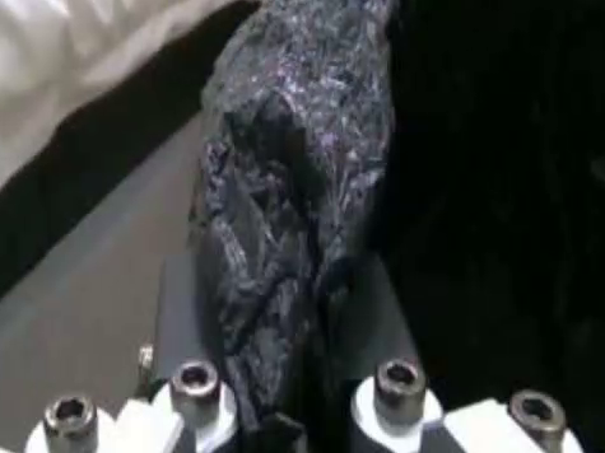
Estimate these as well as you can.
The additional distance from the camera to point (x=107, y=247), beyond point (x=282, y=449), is 57.8 cm.
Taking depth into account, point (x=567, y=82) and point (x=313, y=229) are 12.6 cm apart.
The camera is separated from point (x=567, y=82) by 20.2 cm.
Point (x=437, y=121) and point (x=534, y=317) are 7.0 cm apart.
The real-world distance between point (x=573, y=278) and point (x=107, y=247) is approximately 54.9 cm.
